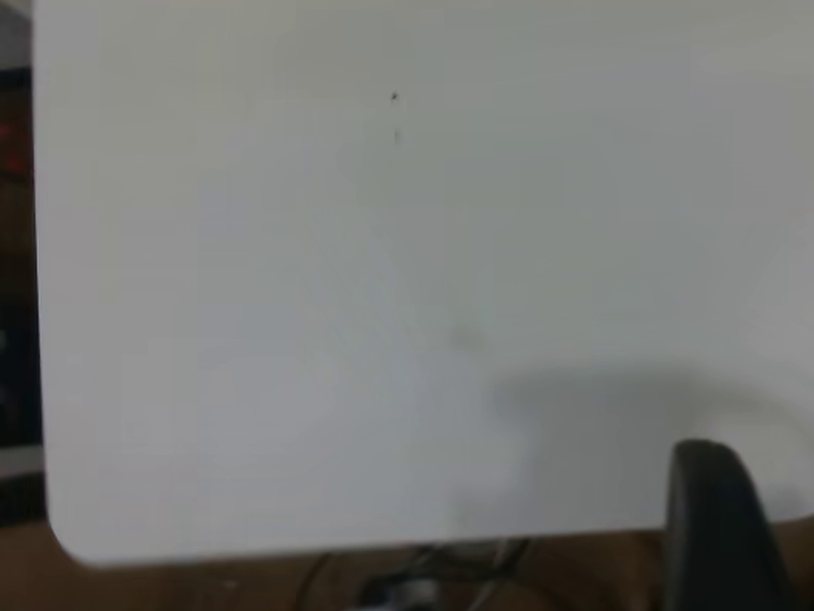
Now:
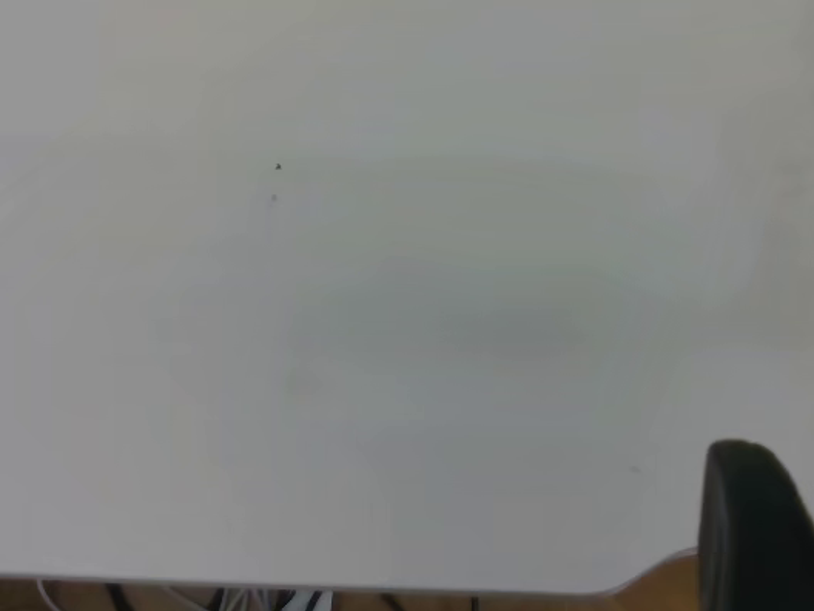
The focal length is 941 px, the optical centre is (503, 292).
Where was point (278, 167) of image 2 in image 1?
[393, 97]
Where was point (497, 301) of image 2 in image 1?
[648, 218]
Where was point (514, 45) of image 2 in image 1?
out of view
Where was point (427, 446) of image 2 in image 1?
[601, 389]
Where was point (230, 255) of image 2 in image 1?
[364, 212]
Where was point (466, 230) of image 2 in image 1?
[602, 138]
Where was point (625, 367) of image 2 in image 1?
[801, 273]
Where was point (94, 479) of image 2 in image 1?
[299, 458]
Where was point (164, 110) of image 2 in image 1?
[257, 53]
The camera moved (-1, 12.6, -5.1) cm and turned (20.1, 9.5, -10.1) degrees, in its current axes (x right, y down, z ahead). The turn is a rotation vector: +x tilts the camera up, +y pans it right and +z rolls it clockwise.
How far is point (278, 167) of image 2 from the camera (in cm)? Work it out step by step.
In image 1: (393, 97)
Lens distortion: small
Without the rotation = (393, 97) rotated by (-20.1, -9.5, 10.1) degrees = (240, 398)
Parallax in y = 398 - 167 = 231 px
Pixels from centre = 398 - 292 = 106 px
Depth = (focal length * move down - pixels from centre * move ahead) / parallax = (941 * 12.6 - 106 * (-5.1)) / 231 = (11856.6 - (-540.6)) / 231 = 12397.2 / 231 = 53.7 cm
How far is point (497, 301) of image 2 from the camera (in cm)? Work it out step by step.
In image 1: (648, 218)
Lens distortion: small
Without the rotation = (648, 218) rotated by (-20.1, -9.5, 10.1) degrees = (474, 566)
Parallax in y = 566 - 301 = 265 px
Pixels from centre = 566 - 292 = 274 px
Depth = (focal length * move down - pixels from centre * move ahead) / parallax = (941 * 12.6 - 274 * (-5.1)) / 265 = (11856.6 - (-1397.4)) / 265 = 13254 / 265 = 50.0 cm
